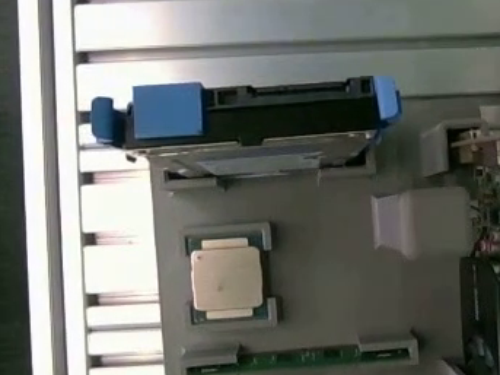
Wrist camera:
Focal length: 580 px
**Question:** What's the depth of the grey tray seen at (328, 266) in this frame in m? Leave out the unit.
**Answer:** 0.369

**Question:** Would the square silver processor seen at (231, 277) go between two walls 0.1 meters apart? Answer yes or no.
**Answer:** Yes

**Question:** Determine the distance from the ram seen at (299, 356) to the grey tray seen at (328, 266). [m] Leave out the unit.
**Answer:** 0.059

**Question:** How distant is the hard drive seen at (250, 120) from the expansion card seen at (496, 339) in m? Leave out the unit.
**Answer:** 0.179

